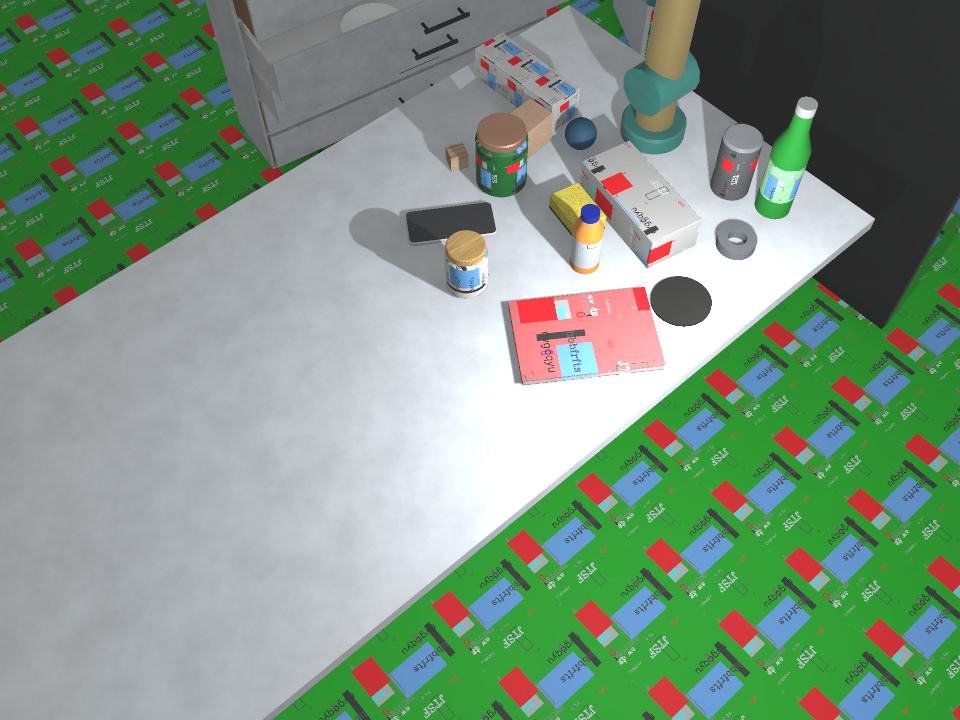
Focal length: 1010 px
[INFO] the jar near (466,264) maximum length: 0.11 meters
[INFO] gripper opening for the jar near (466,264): 0.06 meters
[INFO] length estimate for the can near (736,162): 0.13 meters
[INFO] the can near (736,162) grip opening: 0.06 meters
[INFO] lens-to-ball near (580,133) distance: 1.75 meters
